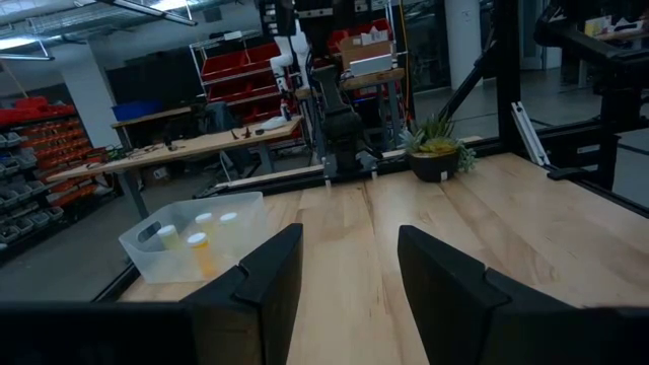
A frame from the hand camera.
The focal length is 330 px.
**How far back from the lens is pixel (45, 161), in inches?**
~153.0 in.

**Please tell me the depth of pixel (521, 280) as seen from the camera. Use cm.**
~35.4 cm.

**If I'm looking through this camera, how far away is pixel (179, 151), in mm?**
~2587 mm.

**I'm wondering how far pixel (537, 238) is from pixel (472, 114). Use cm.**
~323.8 cm.

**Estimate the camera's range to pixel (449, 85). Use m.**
~4.619 m.

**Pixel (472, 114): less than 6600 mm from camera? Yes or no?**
Yes.

